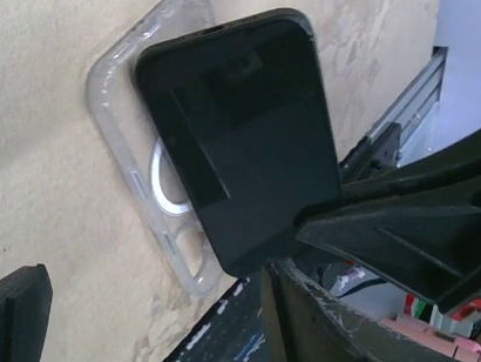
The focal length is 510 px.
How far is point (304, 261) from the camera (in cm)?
27.5
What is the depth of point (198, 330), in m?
0.311
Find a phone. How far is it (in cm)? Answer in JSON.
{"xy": [229, 85], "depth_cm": 20.0}
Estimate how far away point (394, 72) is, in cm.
51.3
